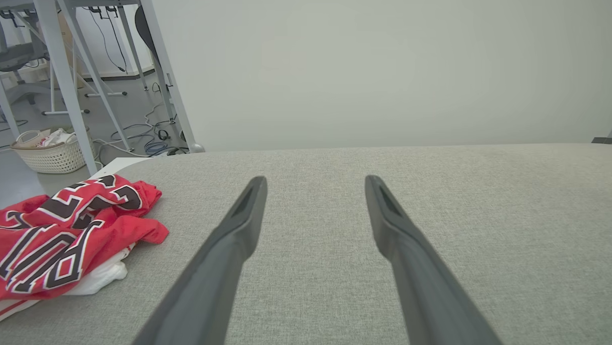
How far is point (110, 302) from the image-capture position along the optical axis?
0.23 m

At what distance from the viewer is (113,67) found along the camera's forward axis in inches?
83.03

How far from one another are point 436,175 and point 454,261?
0.15 m

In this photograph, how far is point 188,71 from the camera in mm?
624

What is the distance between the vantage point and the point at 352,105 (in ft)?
2.07

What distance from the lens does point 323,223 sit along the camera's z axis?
294mm

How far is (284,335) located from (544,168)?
0.47 m

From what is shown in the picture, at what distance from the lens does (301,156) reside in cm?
44.0

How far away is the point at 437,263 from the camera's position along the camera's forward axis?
66mm

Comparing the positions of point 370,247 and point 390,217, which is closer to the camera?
point 390,217

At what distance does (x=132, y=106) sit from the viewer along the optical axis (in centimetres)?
186.6

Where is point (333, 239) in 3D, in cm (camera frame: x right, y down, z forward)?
(3.1, 7.4, 27.4)

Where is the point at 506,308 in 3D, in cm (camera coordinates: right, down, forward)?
(17.4, 11.9, 20.7)

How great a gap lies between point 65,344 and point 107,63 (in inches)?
105.58

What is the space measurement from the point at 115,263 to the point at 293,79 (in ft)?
1.69

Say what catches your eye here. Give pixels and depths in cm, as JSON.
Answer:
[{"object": "laundry basket", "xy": [47, 150], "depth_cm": 101.6}]

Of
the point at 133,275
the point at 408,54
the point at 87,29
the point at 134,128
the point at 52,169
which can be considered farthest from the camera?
the point at 87,29

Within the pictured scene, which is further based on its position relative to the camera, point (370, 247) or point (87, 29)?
point (87, 29)
